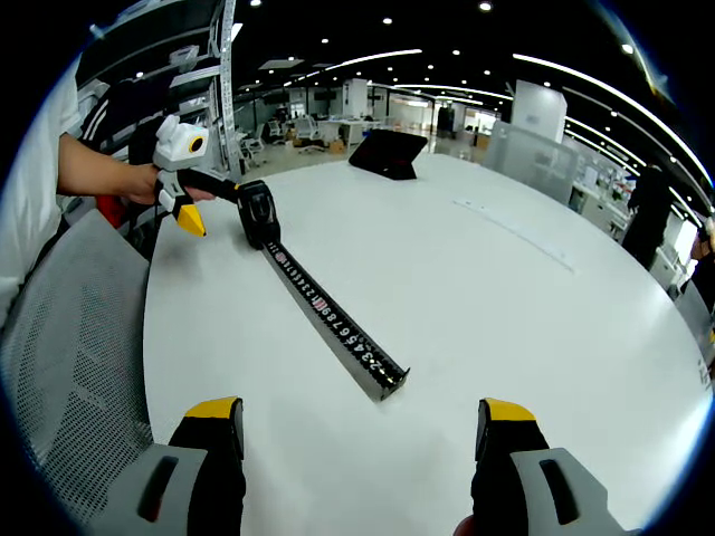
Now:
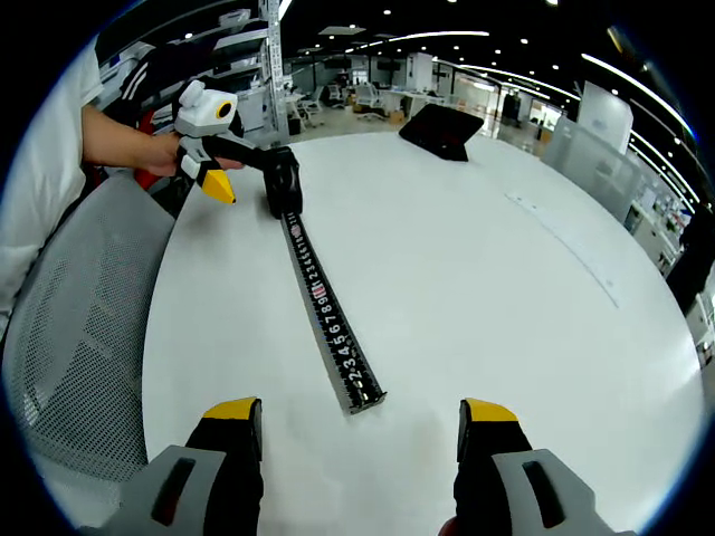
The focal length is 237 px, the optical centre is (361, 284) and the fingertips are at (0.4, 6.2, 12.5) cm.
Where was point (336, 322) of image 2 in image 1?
[345, 326]
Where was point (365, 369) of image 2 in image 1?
[383, 357]
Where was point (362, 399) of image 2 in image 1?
[389, 382]
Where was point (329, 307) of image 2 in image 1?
[333, 315]
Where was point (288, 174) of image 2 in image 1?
[267, 205]
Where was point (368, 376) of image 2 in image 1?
[388, 362]
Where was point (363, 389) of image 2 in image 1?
[386, 374]
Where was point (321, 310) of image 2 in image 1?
[327, 319]
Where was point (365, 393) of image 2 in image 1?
[389, 377]
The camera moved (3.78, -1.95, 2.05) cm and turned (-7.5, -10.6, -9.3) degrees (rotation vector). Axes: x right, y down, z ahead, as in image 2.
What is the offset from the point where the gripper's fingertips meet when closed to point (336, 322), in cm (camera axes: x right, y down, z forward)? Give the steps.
In image 1: (345, 326)
Lens distortion: small
Without the rotation = (345, 326) rotated by (7.5, 10.6, 9.3) degrees = (385, 295)
Shift in x = 385 − 336 = 49 px
Pixels from centre = 385 − 361 = 24 px
Depth = (focal length × move right − pixels from centre × move ahead) / shift = (237 × 3.78 − 24 × 2.05) / 49 = (895.86 − 49.2) / 49 = 846.66 / 49 = 17.3 cm
Right of the camera = (x − centre x) × depth / focal length = (336 − 361) × 17.3 / 237 = -1.8 cm
Down from the camera = (y − centre y) × depth / focal length = (322 − 284) × 17.3 / 237 = 2.8 cm
Offset = (right, down, depth) − fingertips = (-1.8, 2.8, 17.3) − (0.4, 6.2, 12.5) = (-2.2, -3.4, 4.8) cm
Would closing now pinch that exact spot? no
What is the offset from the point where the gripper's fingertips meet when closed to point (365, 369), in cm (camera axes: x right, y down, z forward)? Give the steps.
In image 1: (383, 357)
Lens distortion: small
Without the rotation = (383, 357) rotated by (7.5, 10.6, 9.3) degrees = (417, 332)
Shift in x = 417 − 365 = 52 px
Pixels from centre = 417 − 361 = 56 px
Depth = (focal length × move right − pixels from centre × move ahead) / shift = (237 × 3.78 − 56 × 2.05) / 52 = (895.86 − 114.8) / 52 = 781.06 / 52 = 15.0 cm
Right of the camera ≈ 0.3 cm
Down from the camera ≈ 5.6 cm
Offset = (right, down, depth) − fingertips = (0.3, 5.6, 15.0) − (0.4, 6.2, 12.5) = (-0.1, -0.6, 2.5) cm
Would closing now pinch that exact spot? no
